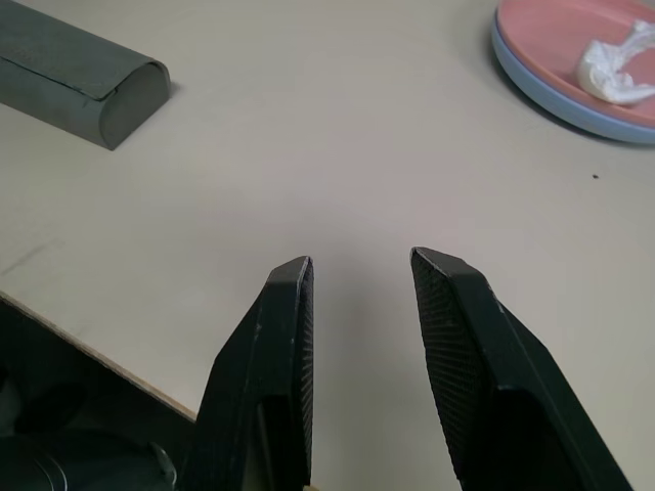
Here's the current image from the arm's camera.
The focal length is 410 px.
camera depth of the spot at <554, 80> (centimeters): 27.5
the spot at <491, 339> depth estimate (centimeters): 6.2
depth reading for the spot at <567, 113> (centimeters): 28.1
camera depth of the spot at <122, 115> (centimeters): 21.7
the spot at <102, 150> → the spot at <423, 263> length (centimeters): 20.5
